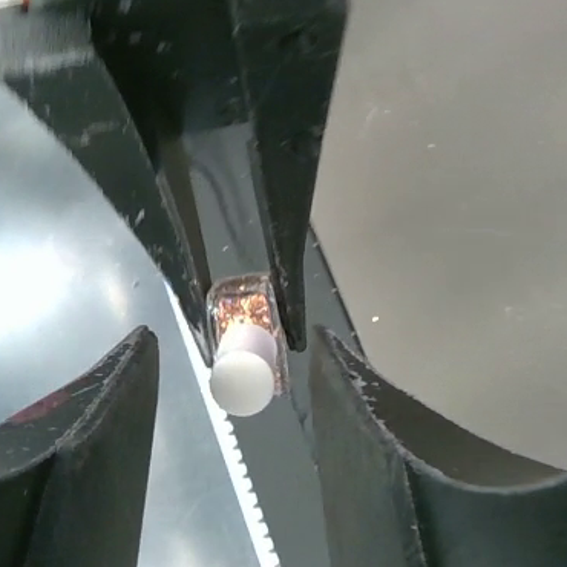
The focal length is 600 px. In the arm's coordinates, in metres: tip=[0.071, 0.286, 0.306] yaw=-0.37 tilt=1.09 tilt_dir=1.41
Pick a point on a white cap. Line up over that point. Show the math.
White cap: pixel (244, 382)
Spot straight below the gripper: (245, 338)
Error right in the image ≈ 0.004 m
Error up in the image ≈ -0.011 m
Image right, in the arm's axes = (cos(yaw), sin(yaw)) = (cos(-0.37), sin(-0.37)) = (0.932, -0.362)
Image up, in the arm's axes = (-sin(yaw), cos(yaw)) = (0.362, 0.932)
Move = error right × image right + error up × image up = 0.004 × (0.932, -0.362) + (-0.011) × (0.362, 0.932) = (0.000, -0.012) m
Goal = tip + move = (0.071, 0.286) + (0.000, -0.012) = (0.071, 0.274) m
Distance to move = √(0.000² + (-0.012)²) = 0.012 m
Lined up before the move (within 0.02 m)? 0.012 < 0.02, so yes
